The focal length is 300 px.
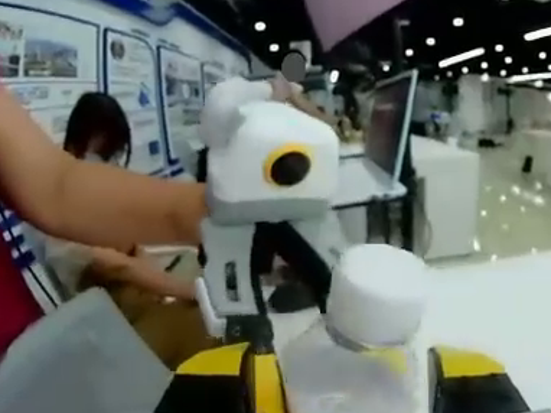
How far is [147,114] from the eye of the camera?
89.08 inches

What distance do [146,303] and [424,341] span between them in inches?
29.86

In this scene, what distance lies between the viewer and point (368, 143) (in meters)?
0.85

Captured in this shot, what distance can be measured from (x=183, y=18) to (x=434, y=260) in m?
3.32

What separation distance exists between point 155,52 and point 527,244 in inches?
137.18

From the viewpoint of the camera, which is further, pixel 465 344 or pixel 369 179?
pixel 369 179

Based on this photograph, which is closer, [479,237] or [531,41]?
[479,237]

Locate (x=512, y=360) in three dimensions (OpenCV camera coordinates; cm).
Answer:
(29.2, 20.1, 26.6)

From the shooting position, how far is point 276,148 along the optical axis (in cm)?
15.2

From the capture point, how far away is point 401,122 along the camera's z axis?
0.55m

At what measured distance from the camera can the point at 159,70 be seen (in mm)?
2396

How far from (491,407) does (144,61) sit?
8.873 feet

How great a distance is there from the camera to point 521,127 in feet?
11.56

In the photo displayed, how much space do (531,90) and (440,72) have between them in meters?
1.56

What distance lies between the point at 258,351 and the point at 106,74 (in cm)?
216.5

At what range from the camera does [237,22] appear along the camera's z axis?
13.313ft

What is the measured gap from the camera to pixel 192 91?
3.10m

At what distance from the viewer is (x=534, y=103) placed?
3.24 meters

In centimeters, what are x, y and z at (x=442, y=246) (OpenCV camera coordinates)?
(112.2, 27.1, 184.8)

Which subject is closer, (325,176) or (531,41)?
(325,176)

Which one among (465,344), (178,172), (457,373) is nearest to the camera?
(457,373)

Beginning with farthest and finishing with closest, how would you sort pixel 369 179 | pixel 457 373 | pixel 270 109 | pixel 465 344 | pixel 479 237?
pixel 479 237
pixel 369 179
pixel 465 344
pixel 270 109
pixel 457 373

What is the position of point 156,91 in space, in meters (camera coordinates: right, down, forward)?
(-1.065, -0.973, 2.386)
